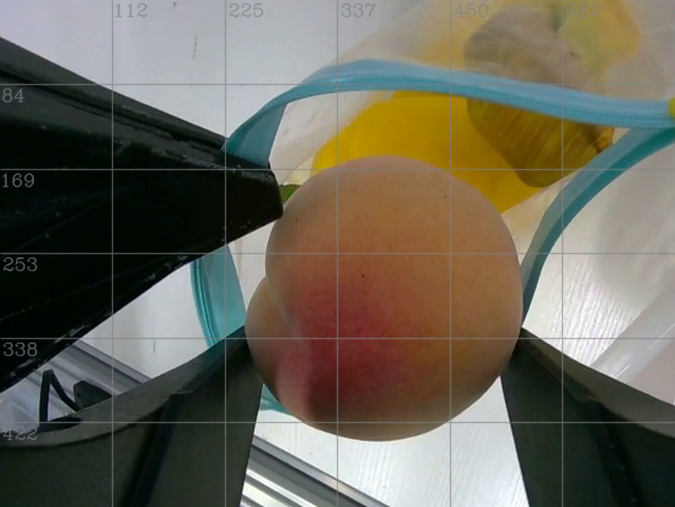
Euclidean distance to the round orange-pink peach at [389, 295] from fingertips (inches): 2
